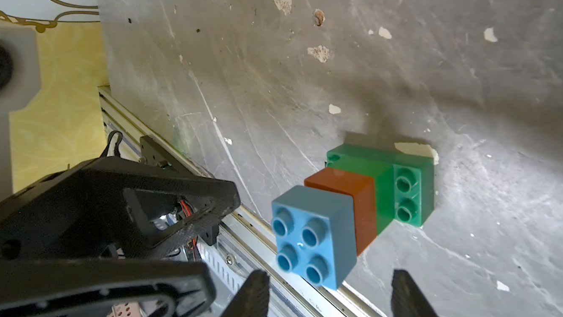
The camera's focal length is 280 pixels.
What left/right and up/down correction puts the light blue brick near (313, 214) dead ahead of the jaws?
Just 0.5 cm to the left and 0.5 cm up.
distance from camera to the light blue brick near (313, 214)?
Close to 11.6 cm.
